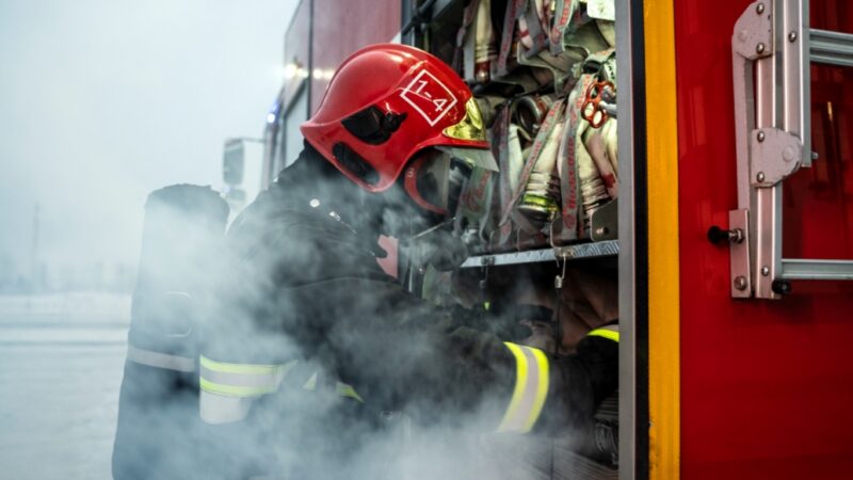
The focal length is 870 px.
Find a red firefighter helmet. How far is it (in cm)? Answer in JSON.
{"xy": [393, 114], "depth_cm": 157.8}
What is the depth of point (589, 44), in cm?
175.0
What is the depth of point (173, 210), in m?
1.383
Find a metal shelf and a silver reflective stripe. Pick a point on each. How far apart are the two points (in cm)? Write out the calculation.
Metal shelf: pixel (546, 254), depth ≈ 169.2 cm
Silver reflective stripe: pixel (526, 389), depth ≈ 132.2 cm
Gap in the image plane ≈ 21.6 cm
Depth gap = 169.2 − 132.2 = 37.0 cm
Distance = √(gap in the image plane² + depth gap²) = √(21.6² + 37.0²) = 42.8 cm
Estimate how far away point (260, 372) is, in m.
1.374
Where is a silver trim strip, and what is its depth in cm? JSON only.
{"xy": [160, 360], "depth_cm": 138.5}
